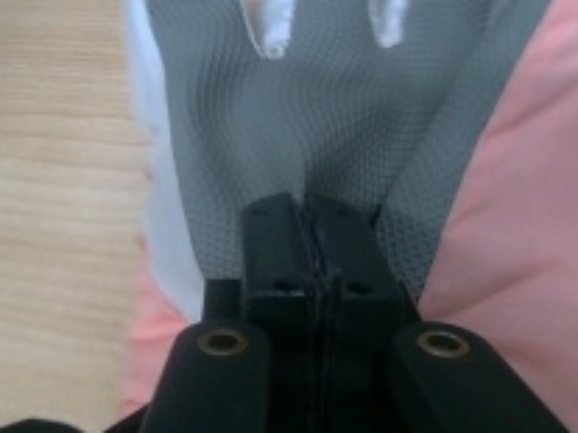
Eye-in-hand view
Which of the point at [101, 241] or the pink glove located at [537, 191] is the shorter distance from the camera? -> The pink glove located at [537, 191]
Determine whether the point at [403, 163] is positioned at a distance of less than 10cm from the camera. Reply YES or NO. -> NO
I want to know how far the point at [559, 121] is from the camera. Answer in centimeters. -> 14.9cm
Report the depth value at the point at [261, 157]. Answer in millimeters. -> 151mm
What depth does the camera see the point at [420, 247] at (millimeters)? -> 144mm
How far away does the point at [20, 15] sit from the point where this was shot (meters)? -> 0.234m
